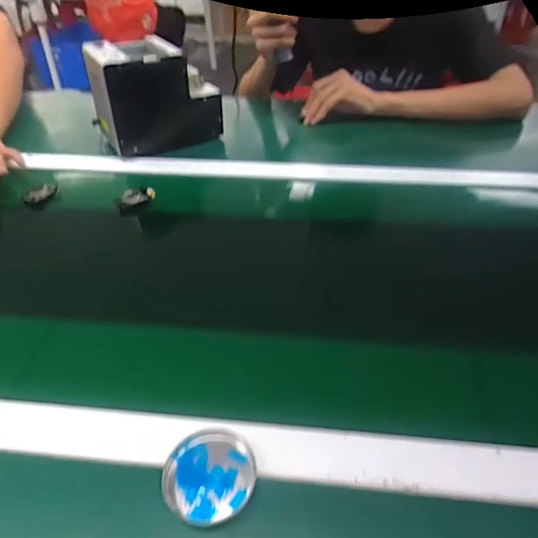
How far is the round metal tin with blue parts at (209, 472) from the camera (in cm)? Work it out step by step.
Edges: (209, 429), (209, 527)
Physical size ≈ 7.2 cm
Size in pixels = 527 - 429 = 98 px
Focal length ≈ 450 px
Distance = focal length × physical size / size in pixels = 450 × 7.2 / 98 = 33.1 cm
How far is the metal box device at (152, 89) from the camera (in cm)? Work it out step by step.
Edges: (92, 96), (222, 96)
Physical size ≈ 21.5 cm
Size in pixels = 222 - 92 = 130 px
Distance = focal length × physical size / size in pixels = 450 × 21.5 / 130 = 74.4 cm
